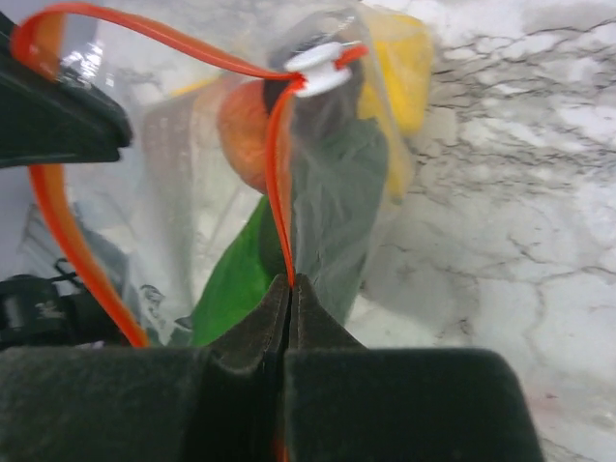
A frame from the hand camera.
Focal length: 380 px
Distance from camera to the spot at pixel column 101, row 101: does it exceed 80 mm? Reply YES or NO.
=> YES
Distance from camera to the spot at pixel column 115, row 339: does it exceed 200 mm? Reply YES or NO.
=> YES
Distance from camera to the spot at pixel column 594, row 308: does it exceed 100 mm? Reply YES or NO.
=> YES
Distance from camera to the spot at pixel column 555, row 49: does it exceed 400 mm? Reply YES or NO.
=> NO
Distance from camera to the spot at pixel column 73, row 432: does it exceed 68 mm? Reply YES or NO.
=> NO
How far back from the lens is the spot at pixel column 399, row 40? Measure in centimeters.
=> Approx. 28.5 cm
